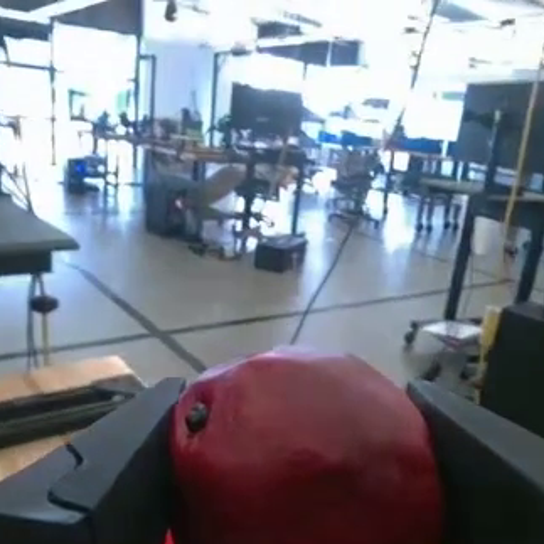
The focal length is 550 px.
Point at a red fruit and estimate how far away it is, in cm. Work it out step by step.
Pixel: (310, 512)
Endpoints: (177, 477), (437, 477)
Apparent span = 437 − 177 = 260 px
Physical span ≈ 4.0 cm
Depth = focal length × physical span / apparent span = 550 × 4.0 / 260 = 8.5 cm
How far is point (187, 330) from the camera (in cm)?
326.2
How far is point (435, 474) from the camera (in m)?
0.085
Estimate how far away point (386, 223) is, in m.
6.114
